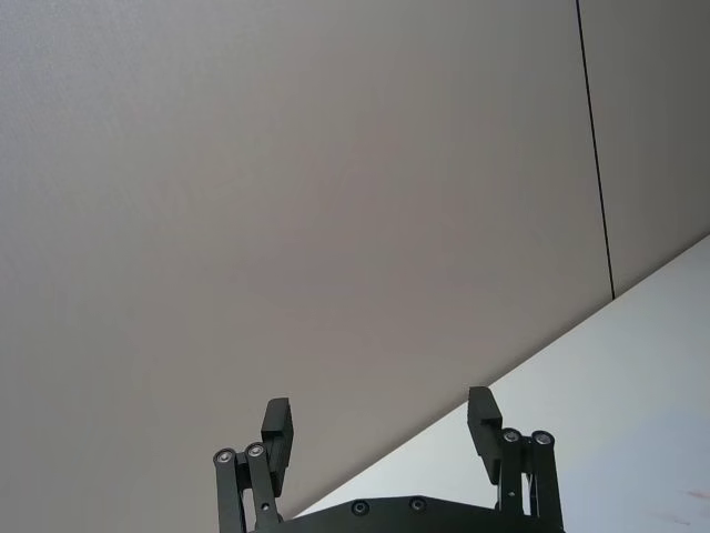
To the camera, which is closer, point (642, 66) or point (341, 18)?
point (341, 18)

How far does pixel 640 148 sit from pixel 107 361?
2.206ft

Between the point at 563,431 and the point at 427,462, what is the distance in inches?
4.85

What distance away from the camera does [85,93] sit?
29.9 cm

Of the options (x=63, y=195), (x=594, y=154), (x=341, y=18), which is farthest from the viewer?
(x=594, y=154)

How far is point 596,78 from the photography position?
52.1 centimetres

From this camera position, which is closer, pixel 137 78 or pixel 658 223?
pixel 137 78

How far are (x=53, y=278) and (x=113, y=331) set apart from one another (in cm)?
5.7

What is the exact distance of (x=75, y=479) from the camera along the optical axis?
34.4 cm

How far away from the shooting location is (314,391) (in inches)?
16.49

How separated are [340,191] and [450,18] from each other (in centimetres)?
20.5

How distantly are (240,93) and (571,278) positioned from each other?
1.472ft

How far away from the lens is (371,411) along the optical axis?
0.45 meters

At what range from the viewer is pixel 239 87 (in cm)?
34.2

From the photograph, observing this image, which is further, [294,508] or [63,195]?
[294,508]

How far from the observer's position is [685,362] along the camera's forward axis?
1.386 feet

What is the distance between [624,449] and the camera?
34.8 cm

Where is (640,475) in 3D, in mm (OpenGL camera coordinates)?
(217, -157, -327)

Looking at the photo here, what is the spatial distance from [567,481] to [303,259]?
0.908 feet

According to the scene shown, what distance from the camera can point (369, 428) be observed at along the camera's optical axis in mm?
448

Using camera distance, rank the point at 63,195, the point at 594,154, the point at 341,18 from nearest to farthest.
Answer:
the point at 63,195
the point at 341,18
the point at 594,154

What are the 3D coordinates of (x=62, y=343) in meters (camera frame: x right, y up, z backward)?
(-0.216, -0.056, -0.321)

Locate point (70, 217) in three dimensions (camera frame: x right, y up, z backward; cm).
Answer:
(-20.2, 3.7, -30.8)
